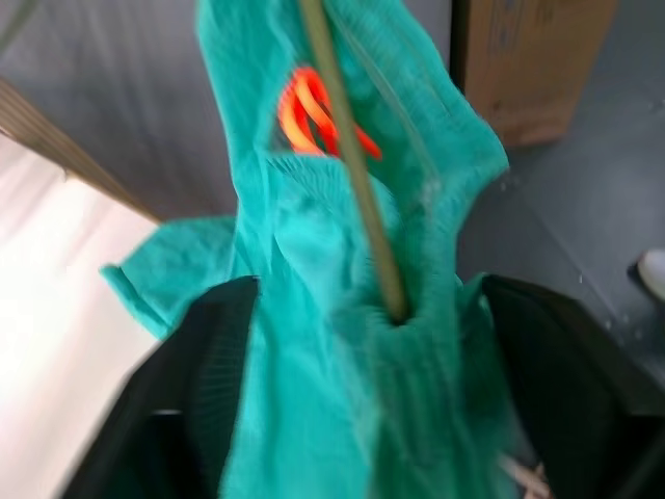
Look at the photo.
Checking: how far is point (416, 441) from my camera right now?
7.8 cm.
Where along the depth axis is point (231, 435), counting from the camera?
8.0 cm.
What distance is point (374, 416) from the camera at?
8.0 cm.
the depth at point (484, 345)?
8.9 cm.
